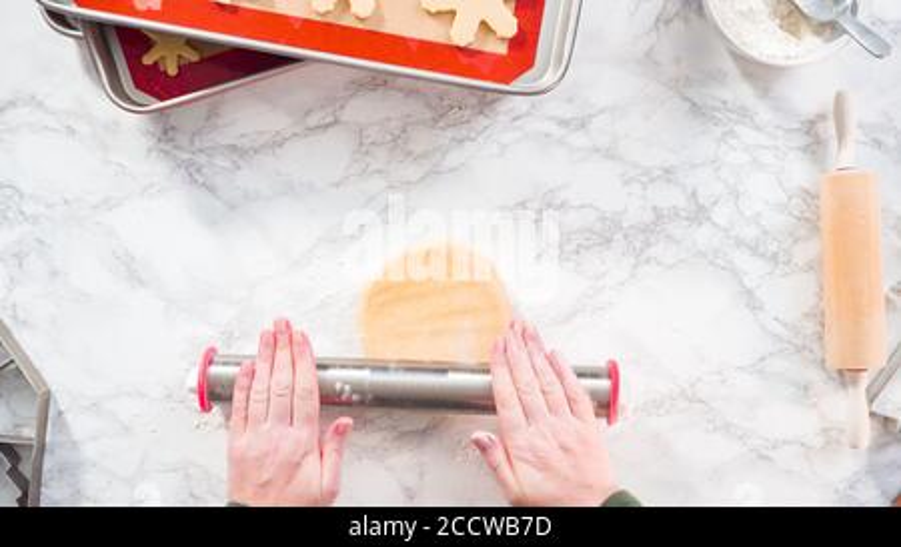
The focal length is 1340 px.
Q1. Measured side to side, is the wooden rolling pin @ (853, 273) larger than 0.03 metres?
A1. yes

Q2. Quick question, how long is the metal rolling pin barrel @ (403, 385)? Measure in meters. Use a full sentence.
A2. In the real world, the longest dimension of the metal rolling pin barrel @ (403, 385) is about 0.39 metres.

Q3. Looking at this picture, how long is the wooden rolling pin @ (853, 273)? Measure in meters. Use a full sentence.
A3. A ruler laid along the wooden rolling pin @ (853, 273) would read about 0.33 metres.

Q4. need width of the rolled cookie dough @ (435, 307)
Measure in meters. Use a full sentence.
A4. Side to side, the width of the rolled cookie dough @ (435, 307) is about 0.14 metres.

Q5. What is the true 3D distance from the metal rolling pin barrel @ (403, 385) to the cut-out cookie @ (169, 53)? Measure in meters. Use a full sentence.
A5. The distance of the metal rolling pin barrel @ (403, 385) from the cut-out cookie @ (169, 53) is about 0.38 metres.

